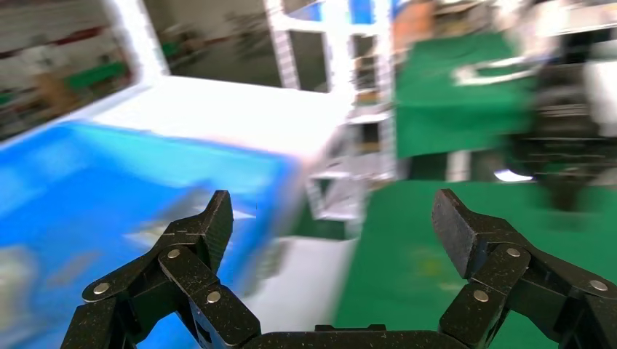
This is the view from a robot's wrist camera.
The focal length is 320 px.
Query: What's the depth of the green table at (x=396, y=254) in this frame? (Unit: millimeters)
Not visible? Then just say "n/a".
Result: About 639 millimeters
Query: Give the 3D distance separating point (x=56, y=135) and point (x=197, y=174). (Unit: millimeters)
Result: About 205 millimeters
